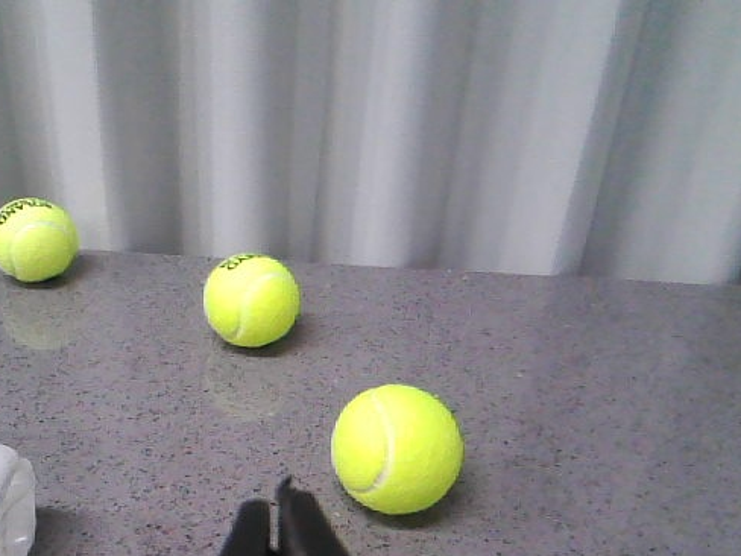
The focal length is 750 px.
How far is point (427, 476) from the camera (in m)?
0.368
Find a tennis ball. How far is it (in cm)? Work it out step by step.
Location: (397, 439)
Endpoints: (376, 387), (417, 509)
Span in the image = sqrt((417 - 376)^2 + (509 - 387)^2) = 129 px
True span ≈ 6.5 cm
Depth = focal length * true span / span in the image = 750 * 6.5 / 129 = 37.8 cm
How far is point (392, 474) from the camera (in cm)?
36.6
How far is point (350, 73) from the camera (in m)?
0.610
